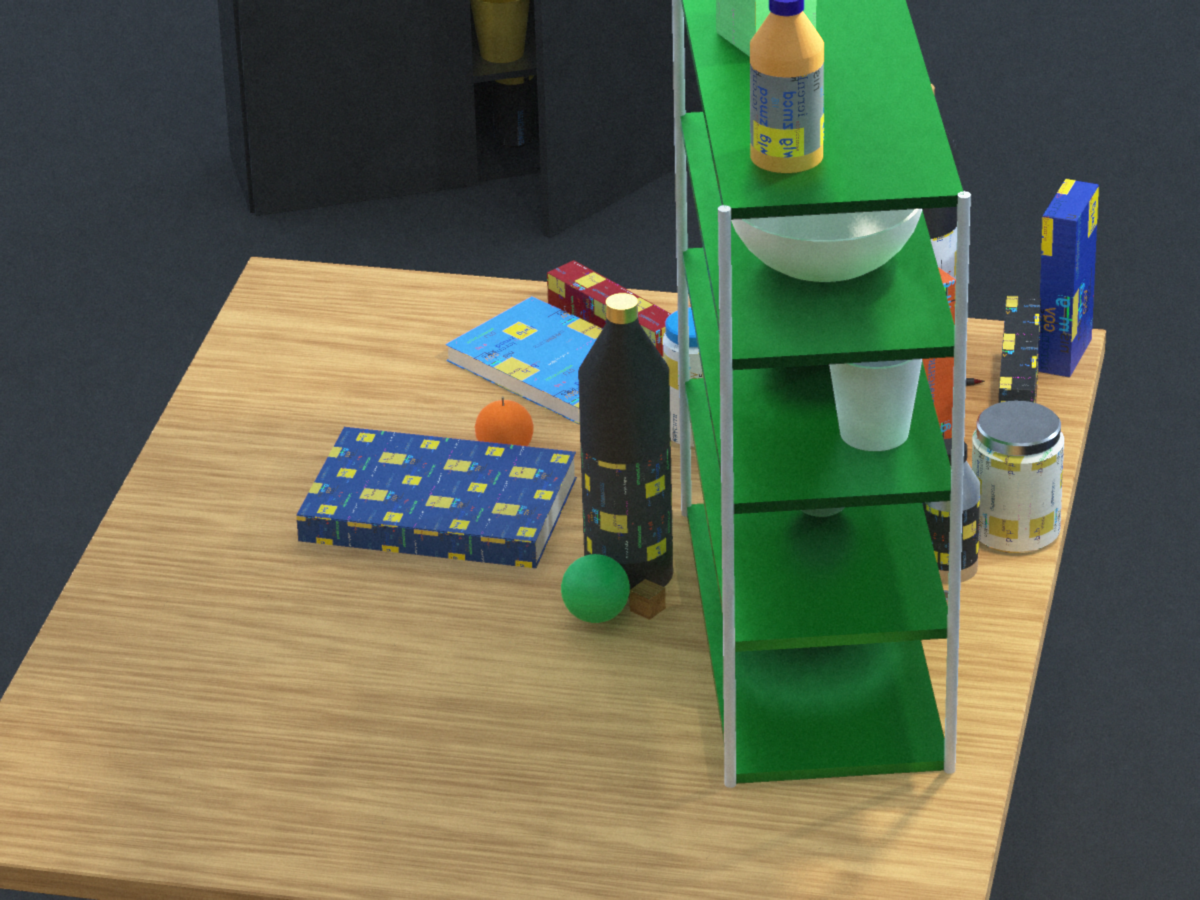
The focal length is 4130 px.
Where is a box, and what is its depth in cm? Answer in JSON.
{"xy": [1067, 277], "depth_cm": 431.0}
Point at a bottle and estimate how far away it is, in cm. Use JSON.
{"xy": [626, 447], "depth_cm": 395.5}
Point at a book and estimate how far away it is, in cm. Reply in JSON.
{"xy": [530, 354], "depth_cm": 440.1}
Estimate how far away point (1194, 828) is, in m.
4.733
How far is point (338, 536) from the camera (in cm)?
413.2
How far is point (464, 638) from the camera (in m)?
3.997
